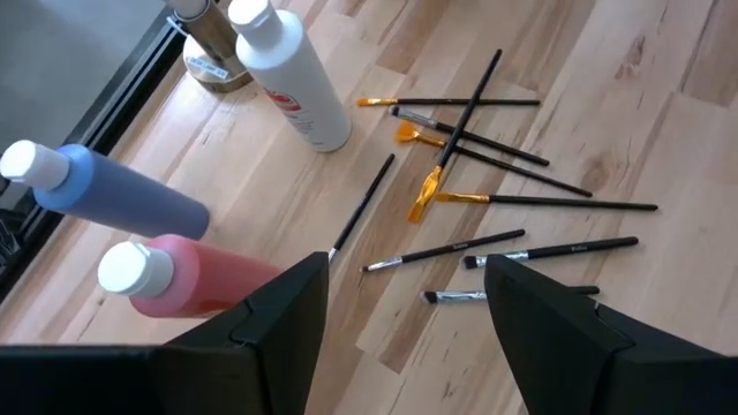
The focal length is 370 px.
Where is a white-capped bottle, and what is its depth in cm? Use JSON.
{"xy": [275, 51], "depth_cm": 24.5}
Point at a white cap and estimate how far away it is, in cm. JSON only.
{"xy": [136, 265], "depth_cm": 18.9}
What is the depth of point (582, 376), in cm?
6.3
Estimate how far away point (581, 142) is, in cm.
32.2
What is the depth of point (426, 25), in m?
0.39
